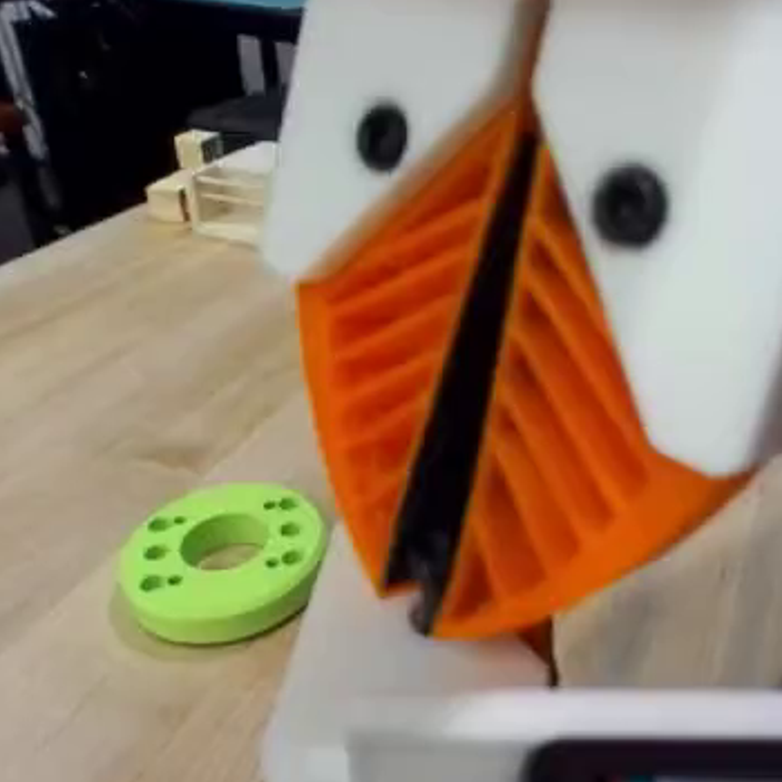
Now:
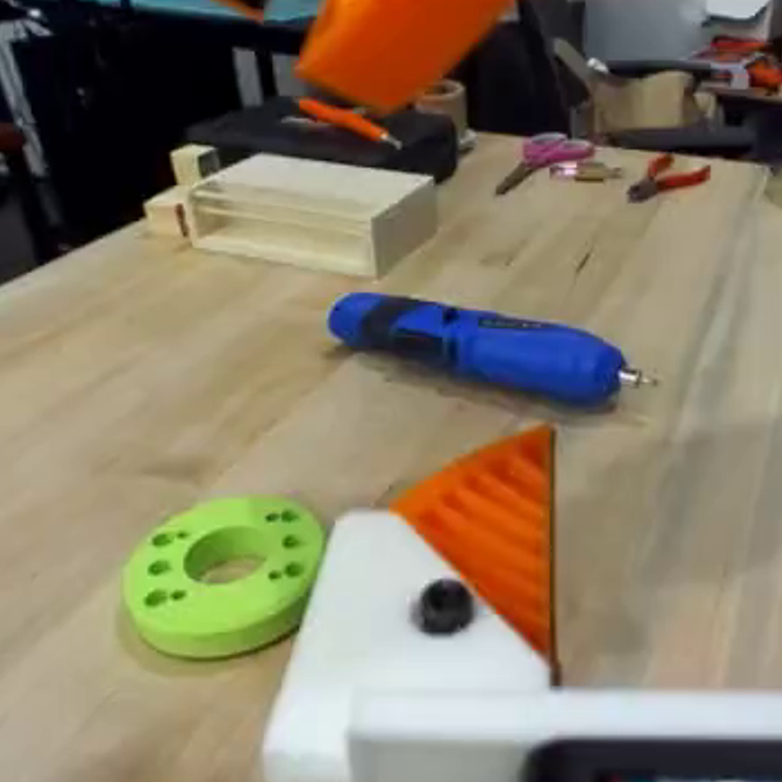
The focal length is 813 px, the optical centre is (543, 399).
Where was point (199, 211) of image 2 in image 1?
[202, 196]
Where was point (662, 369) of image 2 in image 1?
hidden
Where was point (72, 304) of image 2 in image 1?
[72, 287]
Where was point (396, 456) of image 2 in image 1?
hidden
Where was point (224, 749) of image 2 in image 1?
[218, 735]
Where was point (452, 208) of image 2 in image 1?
hidden
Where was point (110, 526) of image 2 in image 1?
[107, 509]
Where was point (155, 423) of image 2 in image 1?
[153, 408]
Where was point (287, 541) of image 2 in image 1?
[284, 529]
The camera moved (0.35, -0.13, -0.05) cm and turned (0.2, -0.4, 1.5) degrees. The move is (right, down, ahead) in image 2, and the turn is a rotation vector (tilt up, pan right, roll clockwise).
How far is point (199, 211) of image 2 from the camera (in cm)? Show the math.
Same point in image 1: (202, 196)
Lens distortion: small
Without the rotation = (202, 196) rotated by (-0.2, 0.4, -1.5) degrees = (204, 208)
Parallax in x = 204 - 199 = 5 px, too small to triangulate
Depth by eye ≈ 71.2 cm
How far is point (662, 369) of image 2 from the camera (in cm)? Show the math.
Same point in image 1: hidden, so can't triangulate
Depth by eye ≈ 54.9 cm
